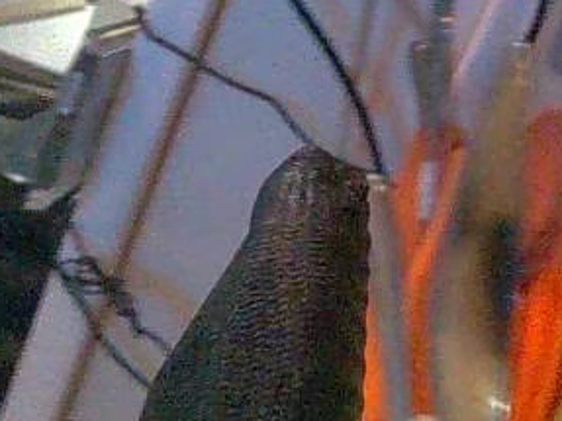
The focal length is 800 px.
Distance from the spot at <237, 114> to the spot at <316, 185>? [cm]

42.9 centimeters

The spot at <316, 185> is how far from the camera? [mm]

90 millimeters

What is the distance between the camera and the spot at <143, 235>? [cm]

56.0 centimeters

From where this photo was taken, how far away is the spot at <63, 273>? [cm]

56.3 centimeters

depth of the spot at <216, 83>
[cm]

50.9 centimeters

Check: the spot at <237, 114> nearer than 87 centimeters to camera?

Yes

